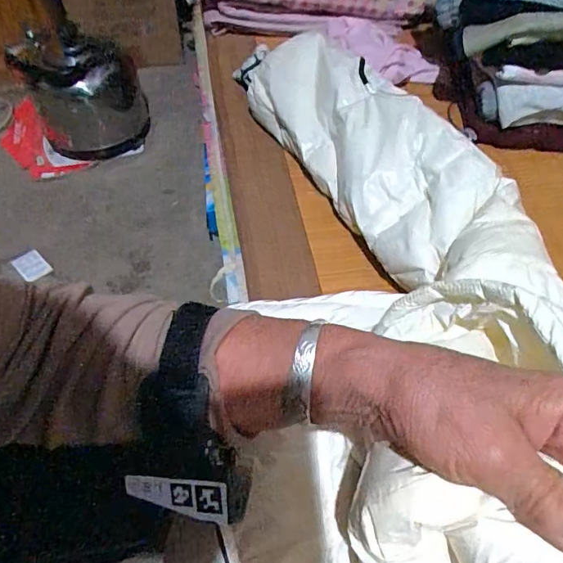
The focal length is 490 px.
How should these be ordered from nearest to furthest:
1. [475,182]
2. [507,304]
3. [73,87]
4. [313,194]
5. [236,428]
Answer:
[236,428]
[507,304]
[475,182]
[313,194]
[73,87]

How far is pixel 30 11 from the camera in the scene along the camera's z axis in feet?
3.31

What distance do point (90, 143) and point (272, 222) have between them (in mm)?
747

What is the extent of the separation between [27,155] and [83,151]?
5.51 inches

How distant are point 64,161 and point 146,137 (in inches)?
8.30

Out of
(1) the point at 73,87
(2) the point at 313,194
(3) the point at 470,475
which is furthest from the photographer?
(1) the point at 73,87

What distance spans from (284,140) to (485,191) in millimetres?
255

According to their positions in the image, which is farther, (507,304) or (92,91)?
(92,91)

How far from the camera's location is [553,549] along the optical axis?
0.643ft

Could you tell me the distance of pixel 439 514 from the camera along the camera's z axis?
21.0cm

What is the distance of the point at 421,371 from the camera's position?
0.696 feet

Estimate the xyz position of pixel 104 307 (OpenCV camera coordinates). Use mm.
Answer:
(-99, 14, 270)

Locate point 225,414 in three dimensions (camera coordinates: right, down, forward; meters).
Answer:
(-0.029, 0.069, 0.252)

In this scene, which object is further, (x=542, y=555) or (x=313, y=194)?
(x=313, y=194)

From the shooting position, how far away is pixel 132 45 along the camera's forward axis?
1278mm

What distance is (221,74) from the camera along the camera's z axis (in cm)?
84.6

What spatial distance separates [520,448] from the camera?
0.628ft

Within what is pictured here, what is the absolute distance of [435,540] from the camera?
0.786 ft

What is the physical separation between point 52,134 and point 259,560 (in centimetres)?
107.7

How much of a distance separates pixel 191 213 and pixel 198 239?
2.59 inches

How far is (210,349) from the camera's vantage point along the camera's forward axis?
24.9cm

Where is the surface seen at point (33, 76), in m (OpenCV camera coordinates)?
(-0.530, -0.437, 1.039)

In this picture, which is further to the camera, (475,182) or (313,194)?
(313,194)
